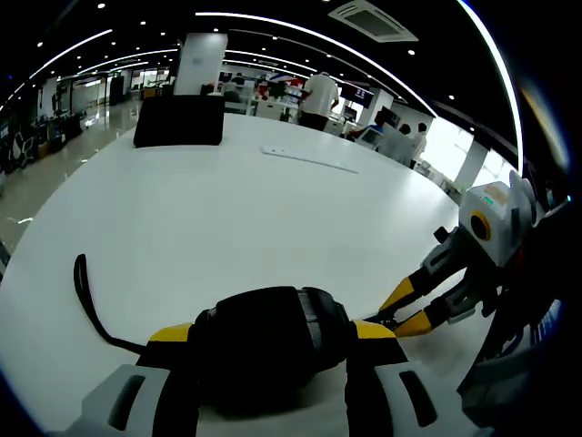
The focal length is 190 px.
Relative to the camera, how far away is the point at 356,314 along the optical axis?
172 millimetres

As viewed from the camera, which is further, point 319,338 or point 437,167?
point 437,167

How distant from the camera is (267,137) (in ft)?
1.750

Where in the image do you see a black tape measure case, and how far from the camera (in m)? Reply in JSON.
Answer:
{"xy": [269, 342], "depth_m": 0.068}

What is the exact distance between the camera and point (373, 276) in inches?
8.50

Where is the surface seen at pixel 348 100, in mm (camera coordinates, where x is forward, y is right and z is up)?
(5070, 2222, 4322)

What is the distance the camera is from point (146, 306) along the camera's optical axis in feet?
0.415

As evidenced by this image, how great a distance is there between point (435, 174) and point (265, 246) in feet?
17.704

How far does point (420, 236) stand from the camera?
1.079ft

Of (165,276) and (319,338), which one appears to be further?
(165,276)

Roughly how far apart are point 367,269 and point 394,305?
6.0 cm

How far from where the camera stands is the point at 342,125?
3425 mm

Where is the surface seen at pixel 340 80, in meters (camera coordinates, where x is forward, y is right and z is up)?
(4.832, 1.981, 5.061)

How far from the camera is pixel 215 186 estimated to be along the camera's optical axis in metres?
0.275

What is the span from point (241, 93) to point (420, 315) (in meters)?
3.916

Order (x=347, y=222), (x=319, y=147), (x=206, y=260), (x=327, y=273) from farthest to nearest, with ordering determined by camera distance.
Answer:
1. (x=319, y=147)
2. (x=347, y=222)
3. (x=327, y=273)
4. (x=206, y=260)

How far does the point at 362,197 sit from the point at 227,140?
1.154 ft

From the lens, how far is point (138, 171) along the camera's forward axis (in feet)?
0.861
